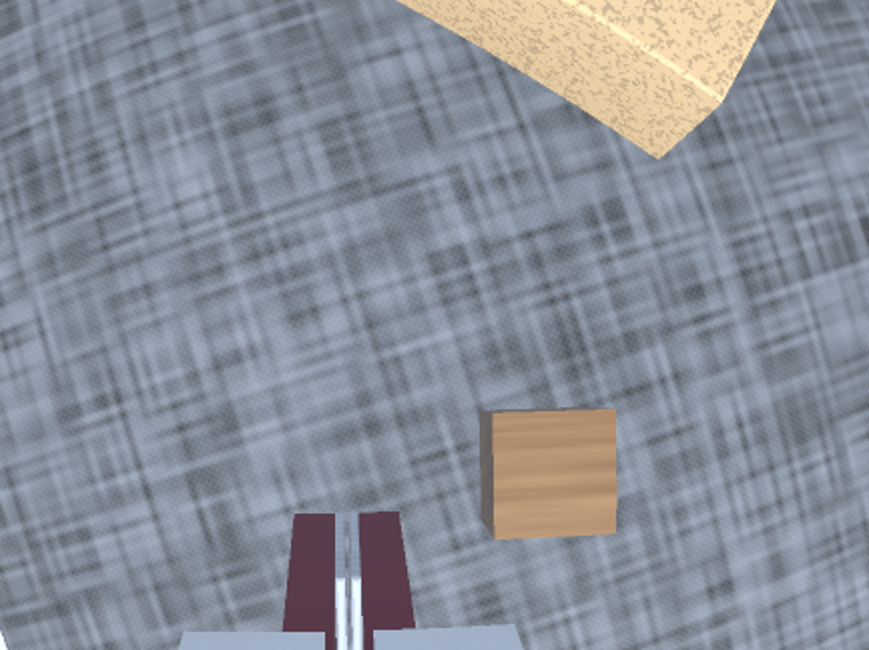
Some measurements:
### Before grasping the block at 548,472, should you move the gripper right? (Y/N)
Y.

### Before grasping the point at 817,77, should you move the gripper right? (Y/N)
Y.

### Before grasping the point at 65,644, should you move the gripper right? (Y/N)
N.

